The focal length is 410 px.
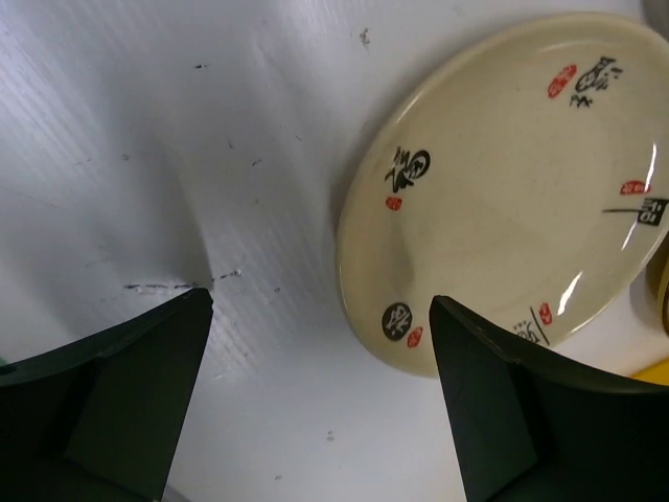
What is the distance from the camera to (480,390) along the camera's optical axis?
9.8cm

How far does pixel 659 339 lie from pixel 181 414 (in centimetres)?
28.2

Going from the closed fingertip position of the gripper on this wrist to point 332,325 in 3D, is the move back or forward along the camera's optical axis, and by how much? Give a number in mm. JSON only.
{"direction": "forward", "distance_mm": 30}

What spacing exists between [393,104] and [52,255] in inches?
4.85

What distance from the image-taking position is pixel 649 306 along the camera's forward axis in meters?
0.235

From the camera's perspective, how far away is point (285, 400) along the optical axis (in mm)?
196

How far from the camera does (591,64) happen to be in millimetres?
141

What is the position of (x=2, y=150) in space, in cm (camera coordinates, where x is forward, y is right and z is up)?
(11.5, -9.4, 3.0)

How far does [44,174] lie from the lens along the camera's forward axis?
12.1 cm

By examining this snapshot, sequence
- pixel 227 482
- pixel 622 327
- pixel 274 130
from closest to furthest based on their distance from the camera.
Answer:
pixel 274 130 < pixel 227 482 < pixel 622 327

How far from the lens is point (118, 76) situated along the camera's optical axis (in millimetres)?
113

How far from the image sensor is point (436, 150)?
0.148 meters

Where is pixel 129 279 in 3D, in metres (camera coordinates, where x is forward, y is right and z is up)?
(0.144, -0.073, -0.009)

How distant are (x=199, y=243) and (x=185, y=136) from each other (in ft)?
0.122

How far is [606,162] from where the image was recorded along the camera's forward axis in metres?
0.172

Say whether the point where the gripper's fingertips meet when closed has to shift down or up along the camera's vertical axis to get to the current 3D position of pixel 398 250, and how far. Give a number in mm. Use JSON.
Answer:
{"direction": "up", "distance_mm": 18}

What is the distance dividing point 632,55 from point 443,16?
0.228 ft

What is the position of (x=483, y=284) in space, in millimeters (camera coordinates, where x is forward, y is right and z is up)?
(190, 69, -14)

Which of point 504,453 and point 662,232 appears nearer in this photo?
point 504,453

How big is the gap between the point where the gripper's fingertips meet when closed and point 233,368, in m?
0.057

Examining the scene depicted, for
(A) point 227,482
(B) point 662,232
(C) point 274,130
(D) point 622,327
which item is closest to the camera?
(C) point 274,130

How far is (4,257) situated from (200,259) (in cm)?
6.0

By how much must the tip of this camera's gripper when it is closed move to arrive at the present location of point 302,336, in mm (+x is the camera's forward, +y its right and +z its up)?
(29, -8, -19)

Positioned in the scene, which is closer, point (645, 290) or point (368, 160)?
point (368, 160)

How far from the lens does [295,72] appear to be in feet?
0.407

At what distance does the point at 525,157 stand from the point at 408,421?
0.502ft

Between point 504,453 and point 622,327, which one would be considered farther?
point 622,327
